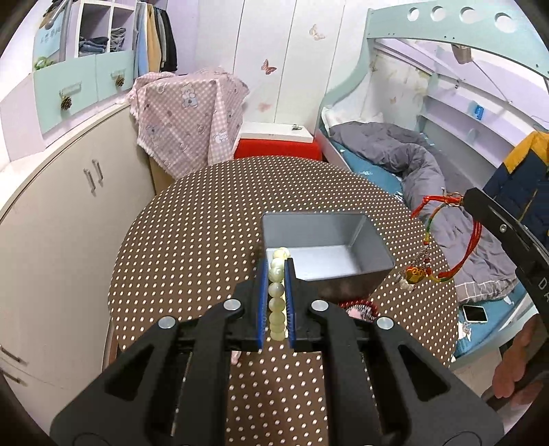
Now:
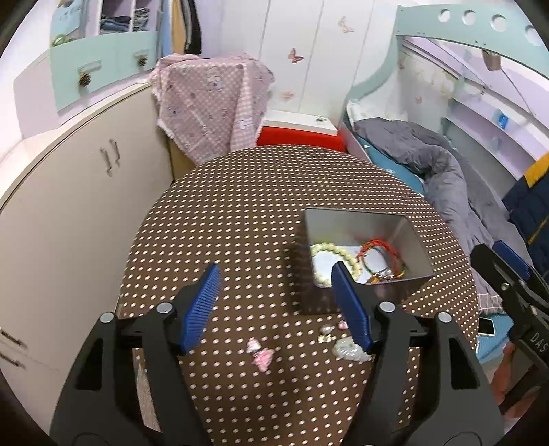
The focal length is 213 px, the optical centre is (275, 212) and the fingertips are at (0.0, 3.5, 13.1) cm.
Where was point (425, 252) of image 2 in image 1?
[385, 246]
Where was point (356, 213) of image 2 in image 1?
[316, 216]
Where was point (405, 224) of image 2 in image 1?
[365, 222]
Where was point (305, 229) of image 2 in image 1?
[263, 234]
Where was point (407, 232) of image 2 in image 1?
[368, 229]
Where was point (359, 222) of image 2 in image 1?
[320, 223]
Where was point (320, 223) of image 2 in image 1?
[279, 228]
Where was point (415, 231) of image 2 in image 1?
[376, 227]
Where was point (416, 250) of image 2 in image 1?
[376, 245]
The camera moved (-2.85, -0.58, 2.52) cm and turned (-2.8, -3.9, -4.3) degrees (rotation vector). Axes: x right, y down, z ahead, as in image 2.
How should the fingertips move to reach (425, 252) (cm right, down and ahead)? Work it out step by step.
Same point in image 1: (385, 246)
Lens distortion: too large to triangulate
Depth by eye ≈ 19.4 cm
Right of the camera ≈ 17.0 cm
Down from the camera ≈ 4.6 cm
Offset = (right, down, depth) − fingertips = (17.0, 4.6, 19.4) − (0.0, 3.5, 13.1) = (17.0, 1.1, 6.3) cm
Between the fingers? no
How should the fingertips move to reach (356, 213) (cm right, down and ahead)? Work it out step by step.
Same point in image 1: (316, 216)
Lens distortion: too large to triangulate
Depth by eye ≈ 22.9 cm
Right of the camera ≈ 9.2 cm
Down from the camera ≈ 0.2 cm
Offset = (right, down, depth) − fingertips = (9.2, 0.2, 22.9) − (0.0, 3.5, 13.1) = (9.2, -3.3, 9.8) cm
Between the fingers? no
